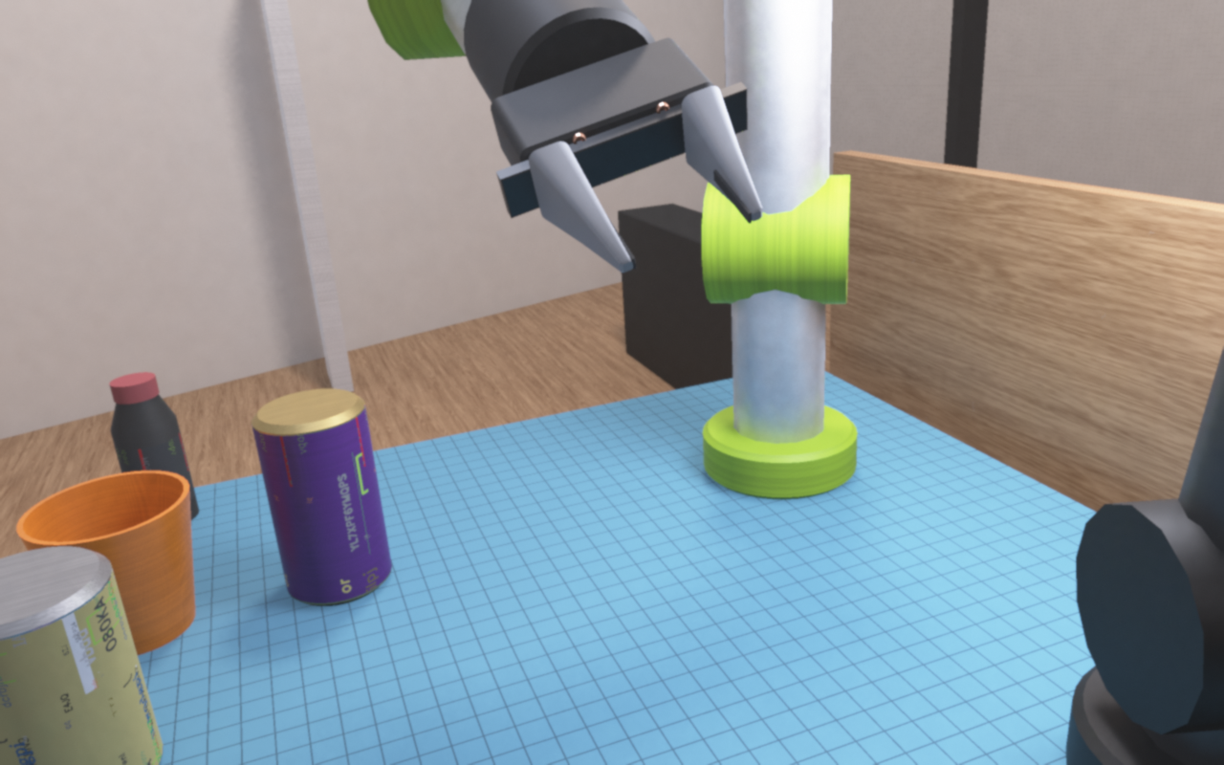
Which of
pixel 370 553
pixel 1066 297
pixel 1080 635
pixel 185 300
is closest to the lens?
pixel 1080 635

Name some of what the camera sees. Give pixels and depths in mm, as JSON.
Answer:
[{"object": "cup", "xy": [134, 552], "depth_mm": 516}]

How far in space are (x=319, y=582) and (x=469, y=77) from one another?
2990 millimetres

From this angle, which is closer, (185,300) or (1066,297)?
(1066,297)

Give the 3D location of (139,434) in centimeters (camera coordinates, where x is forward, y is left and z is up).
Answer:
(65.9, 33.3, -3.7)

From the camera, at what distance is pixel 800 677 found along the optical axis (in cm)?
48.8

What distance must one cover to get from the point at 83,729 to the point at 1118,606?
438 millimetres

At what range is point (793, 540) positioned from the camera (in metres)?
0.62

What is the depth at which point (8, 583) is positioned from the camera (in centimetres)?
41.2

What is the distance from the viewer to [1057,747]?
43.0 cm

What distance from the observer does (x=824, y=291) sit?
0.63m

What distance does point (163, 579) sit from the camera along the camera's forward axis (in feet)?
1.76

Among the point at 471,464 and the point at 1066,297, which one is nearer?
the point at 1066,297

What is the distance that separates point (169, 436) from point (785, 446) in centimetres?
44.3

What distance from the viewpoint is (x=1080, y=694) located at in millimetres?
413

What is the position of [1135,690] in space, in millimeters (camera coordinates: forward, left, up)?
(367, -205, -121)

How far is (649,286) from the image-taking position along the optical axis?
2.74 meters

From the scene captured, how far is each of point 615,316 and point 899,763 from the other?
10.043 ft
